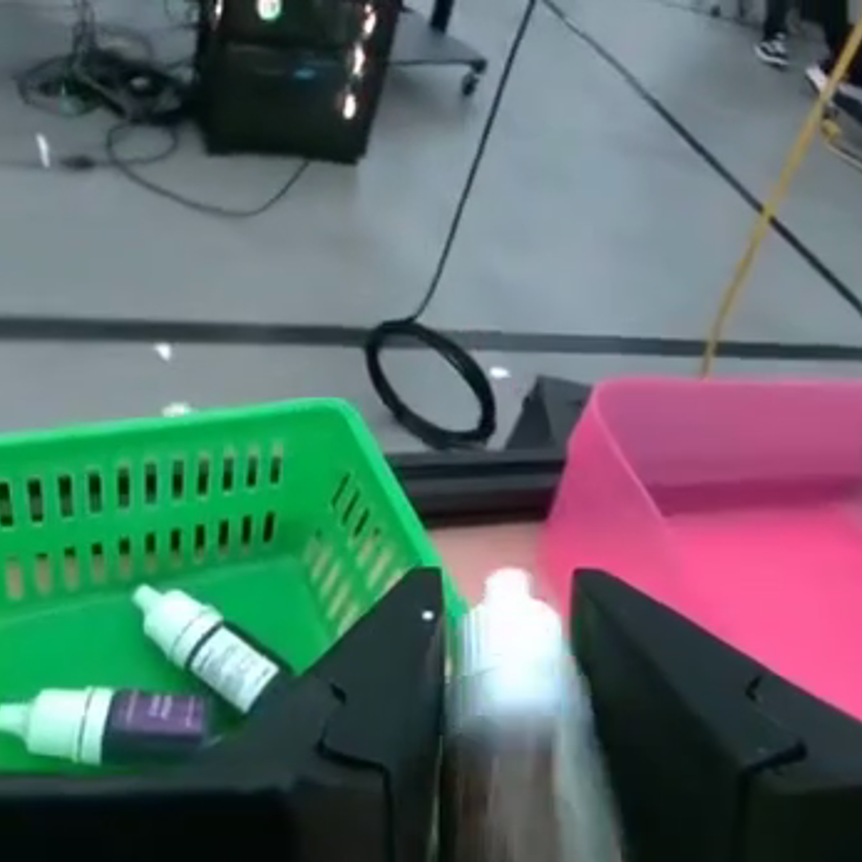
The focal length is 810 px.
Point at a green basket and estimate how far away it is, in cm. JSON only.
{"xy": [232, 505], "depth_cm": 23.1}
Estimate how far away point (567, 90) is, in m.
3.32
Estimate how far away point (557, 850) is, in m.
0.08
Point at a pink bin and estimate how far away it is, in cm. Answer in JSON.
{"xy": [828, 512], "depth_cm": 35.3}
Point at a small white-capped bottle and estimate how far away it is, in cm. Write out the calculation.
Location: (204, 644)
Edge pixels: (186, 671), (225, 620)
Apparent size = √((225 − 186)² + (671 − 620)²) = 64 px
Actual size ≈ 1.7 cm
Distance from the camera = focal length × actual size / apparent size = 810 × 1.7 / 64 = 21.5 cm
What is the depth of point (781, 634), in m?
0.29
